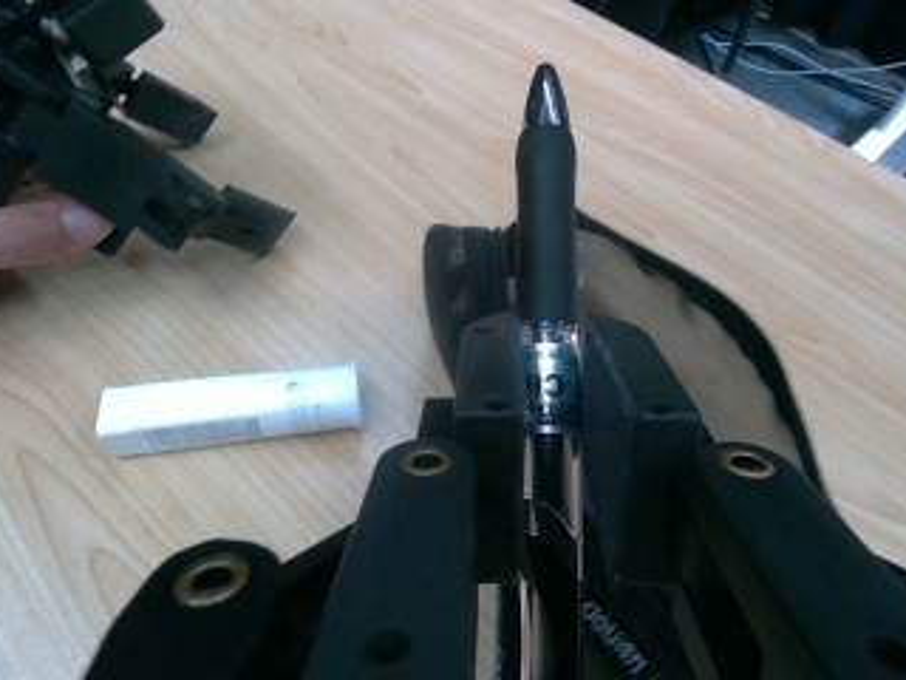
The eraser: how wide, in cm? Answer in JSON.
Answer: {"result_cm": 2}
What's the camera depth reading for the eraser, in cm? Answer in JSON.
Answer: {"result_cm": 21}
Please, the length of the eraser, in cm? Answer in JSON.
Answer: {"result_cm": 9}
